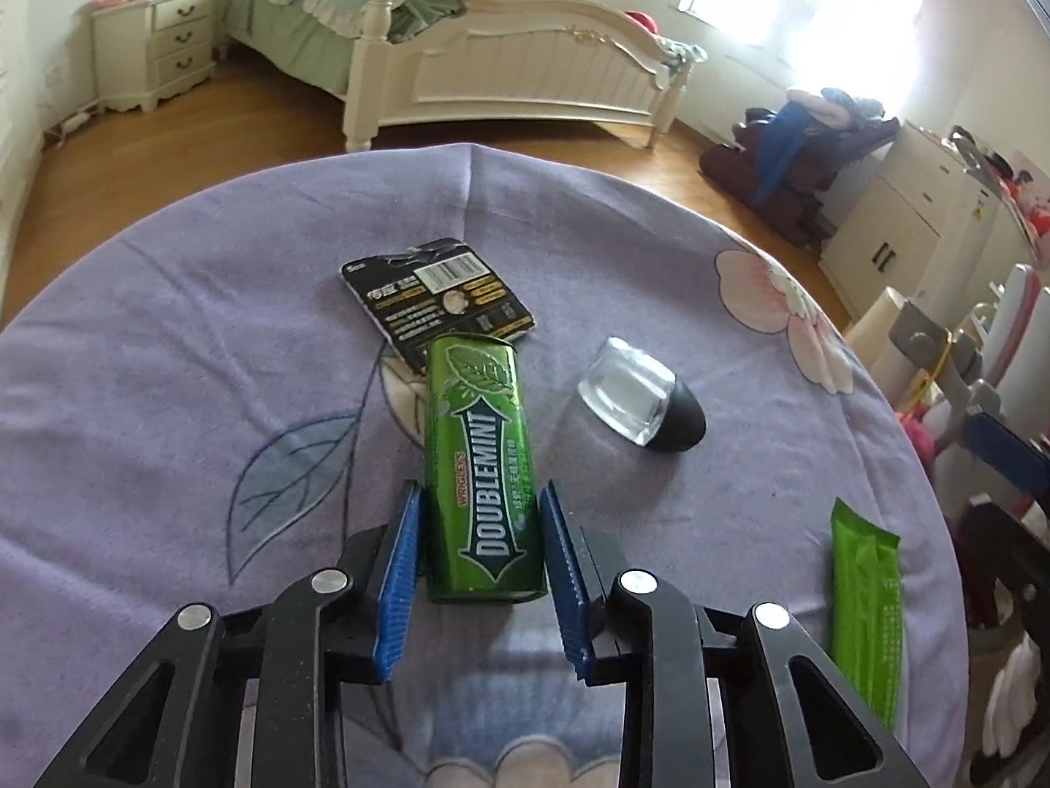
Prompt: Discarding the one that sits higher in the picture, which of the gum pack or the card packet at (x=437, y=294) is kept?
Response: the gum pack

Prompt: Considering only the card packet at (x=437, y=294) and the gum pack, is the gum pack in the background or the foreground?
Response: the foreground

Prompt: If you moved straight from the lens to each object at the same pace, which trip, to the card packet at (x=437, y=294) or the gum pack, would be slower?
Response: the card packet

